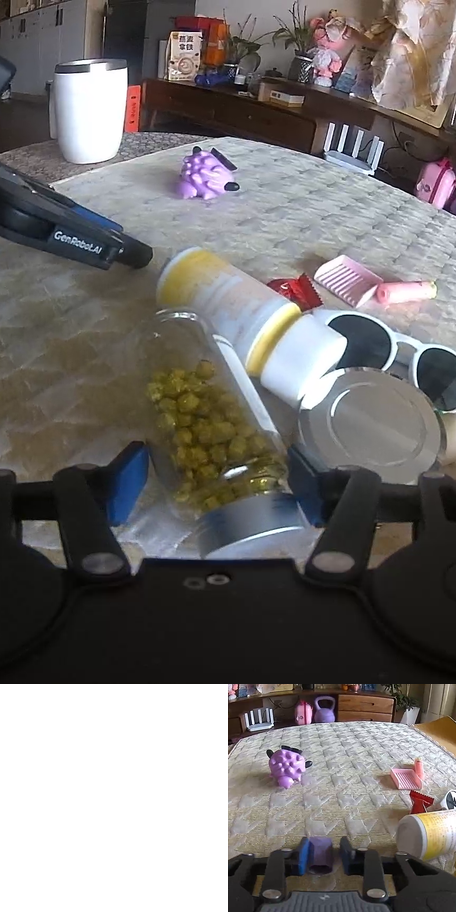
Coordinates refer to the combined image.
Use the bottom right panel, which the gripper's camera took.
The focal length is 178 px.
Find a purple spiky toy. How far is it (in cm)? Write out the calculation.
Location: (286, 766)
Edge pixels: (277, 749), (300, 780)
Apparent size = √((300 − 277)² + (780 − 749)²) = 39 px
True size ≈ 5.4 cm
Distance = focal length × true size ÷ apparent size = 178 × 5.4 ÷ 39 = 24.6 cm
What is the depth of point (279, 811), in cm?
20.8
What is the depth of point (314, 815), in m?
0.204
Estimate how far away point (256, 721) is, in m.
1.497
